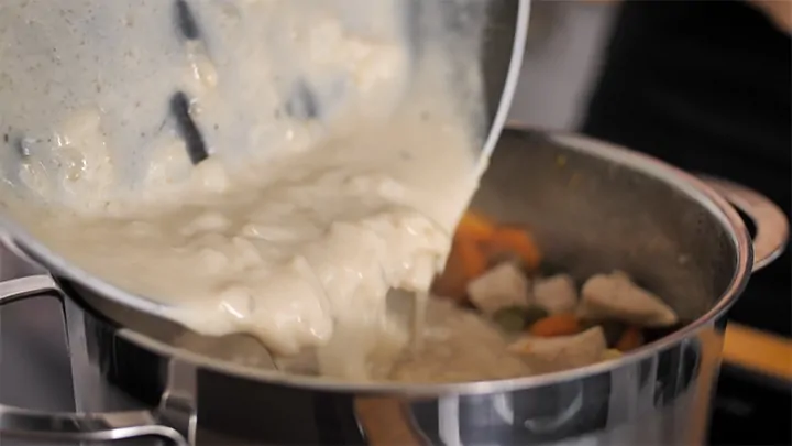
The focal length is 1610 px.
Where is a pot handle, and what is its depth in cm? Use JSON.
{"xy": [760, 218], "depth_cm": 53.8}
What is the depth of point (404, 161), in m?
0.553
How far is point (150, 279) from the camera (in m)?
0.472
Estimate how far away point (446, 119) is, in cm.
56.6
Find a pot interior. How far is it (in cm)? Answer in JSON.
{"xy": [567, 229], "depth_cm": 62.0}
